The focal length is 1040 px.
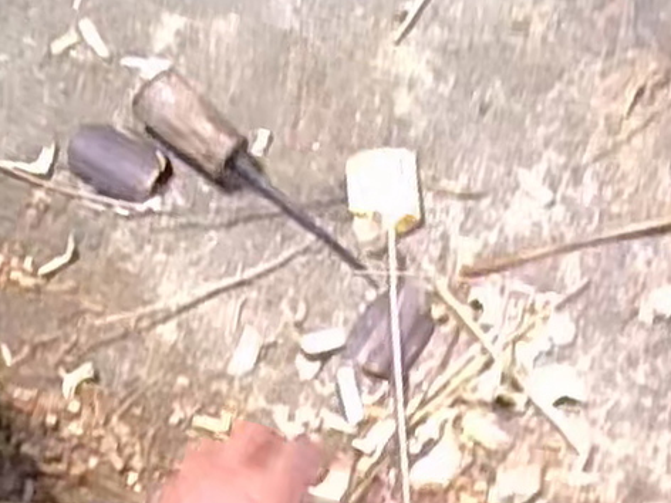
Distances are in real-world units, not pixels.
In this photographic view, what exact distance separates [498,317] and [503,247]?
0.175ft

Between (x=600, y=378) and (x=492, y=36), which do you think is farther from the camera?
(x=492, y=36)

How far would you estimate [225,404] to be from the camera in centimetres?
65.6

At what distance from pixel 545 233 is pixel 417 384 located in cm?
14.7

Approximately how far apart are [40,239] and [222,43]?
20.9cm

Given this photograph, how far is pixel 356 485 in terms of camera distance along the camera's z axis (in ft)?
2.093

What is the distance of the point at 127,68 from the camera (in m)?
0.767

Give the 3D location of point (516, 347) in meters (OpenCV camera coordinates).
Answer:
(0.119, 0.063, 0.690)

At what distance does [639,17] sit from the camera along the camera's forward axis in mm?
823

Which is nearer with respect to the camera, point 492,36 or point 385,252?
point 385,252

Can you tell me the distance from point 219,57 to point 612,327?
34.5 cm

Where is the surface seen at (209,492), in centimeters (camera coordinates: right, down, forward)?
(-5.8, 11.1, 47.3)

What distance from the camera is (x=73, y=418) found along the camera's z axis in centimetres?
64.5

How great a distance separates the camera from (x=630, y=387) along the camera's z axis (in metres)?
0.684

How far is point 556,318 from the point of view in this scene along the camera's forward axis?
2.302 ft

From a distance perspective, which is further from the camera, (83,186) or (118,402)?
(83,186)

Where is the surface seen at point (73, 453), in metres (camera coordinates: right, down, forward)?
(-0.164, 0.127, 0.637)

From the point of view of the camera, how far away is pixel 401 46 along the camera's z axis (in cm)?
79.3

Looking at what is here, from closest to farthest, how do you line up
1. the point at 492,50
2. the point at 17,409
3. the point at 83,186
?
1. the point at 17,409
2. the point at 83,186
3. the point at 492,50

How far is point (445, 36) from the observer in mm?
799

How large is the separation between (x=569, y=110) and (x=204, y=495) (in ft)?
1.451

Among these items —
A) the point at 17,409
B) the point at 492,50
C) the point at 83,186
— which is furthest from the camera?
the point at 492,50

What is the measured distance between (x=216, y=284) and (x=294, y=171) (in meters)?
0.104
